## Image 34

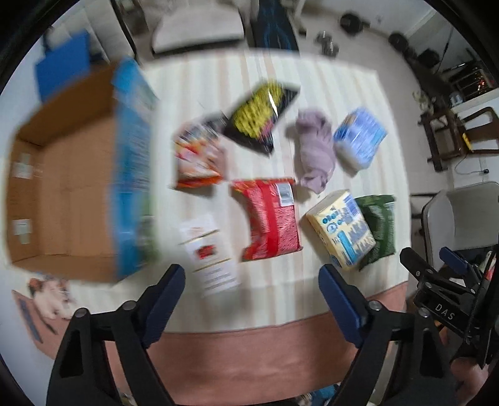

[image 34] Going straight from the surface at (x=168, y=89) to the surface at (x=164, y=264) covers 24.0 cm.
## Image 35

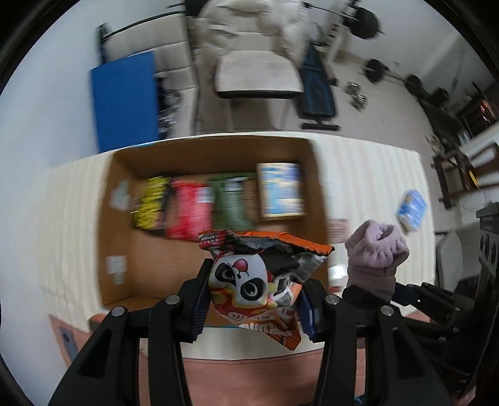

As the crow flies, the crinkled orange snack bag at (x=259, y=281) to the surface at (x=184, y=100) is 89.5 cm.
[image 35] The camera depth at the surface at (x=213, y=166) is 32.6 cm.
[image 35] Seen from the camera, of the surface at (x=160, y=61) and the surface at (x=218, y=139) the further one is the surface at (x=160, y=61).
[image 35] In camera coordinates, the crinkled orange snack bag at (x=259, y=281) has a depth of 8.6 cm.
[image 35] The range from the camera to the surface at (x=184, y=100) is 72.3 cm.
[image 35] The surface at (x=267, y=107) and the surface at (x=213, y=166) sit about 112.4 cm from each other.
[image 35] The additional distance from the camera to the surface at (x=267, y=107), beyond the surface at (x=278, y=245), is 111.9 cm.
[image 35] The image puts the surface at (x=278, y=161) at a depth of 31.9 cm.
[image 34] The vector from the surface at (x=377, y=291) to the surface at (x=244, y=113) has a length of 32.4 cm.
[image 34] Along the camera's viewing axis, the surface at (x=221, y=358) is 21.3 cm out.
